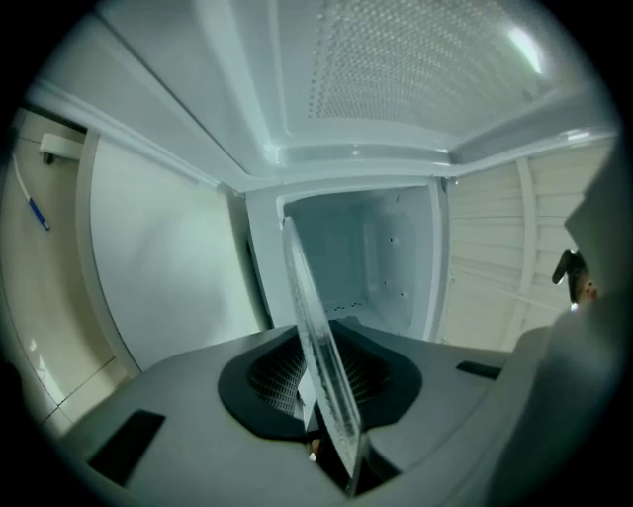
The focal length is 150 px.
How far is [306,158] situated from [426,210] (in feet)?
0.503

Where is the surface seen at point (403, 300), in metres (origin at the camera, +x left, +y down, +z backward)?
(-0.146, 0.085, -0.231)

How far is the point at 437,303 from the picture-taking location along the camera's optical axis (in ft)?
0.566

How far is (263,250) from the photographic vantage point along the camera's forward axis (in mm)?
128

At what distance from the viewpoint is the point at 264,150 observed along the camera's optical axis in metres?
0.066

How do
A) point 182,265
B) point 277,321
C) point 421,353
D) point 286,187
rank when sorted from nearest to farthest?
point 421,353
point 182,265
point 286,187
point 277,321

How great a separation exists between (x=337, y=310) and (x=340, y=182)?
34.0cm

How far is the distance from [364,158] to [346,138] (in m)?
0.022

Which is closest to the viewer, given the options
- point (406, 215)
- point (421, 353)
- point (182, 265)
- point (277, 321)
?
point (421, 353)

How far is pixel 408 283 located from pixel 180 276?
28.0cm

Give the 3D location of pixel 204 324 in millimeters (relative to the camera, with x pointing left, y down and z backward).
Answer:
(99, 63, -103)

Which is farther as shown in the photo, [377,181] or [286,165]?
[377,181]

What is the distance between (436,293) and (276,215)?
0.722 ft

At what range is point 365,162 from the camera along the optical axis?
0.091 m

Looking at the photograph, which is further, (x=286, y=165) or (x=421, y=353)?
(x=286, y=165)

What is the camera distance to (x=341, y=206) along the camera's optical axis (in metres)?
0.343

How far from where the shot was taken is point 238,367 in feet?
0.169

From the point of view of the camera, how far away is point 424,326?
178mm

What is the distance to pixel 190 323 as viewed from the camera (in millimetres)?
92

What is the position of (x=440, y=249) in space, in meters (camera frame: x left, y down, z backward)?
(-0.152, -0.003, -0.156)

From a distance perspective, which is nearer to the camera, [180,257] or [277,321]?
[180,257]

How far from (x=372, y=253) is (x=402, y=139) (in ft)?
0.942

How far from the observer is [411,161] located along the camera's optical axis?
92mm
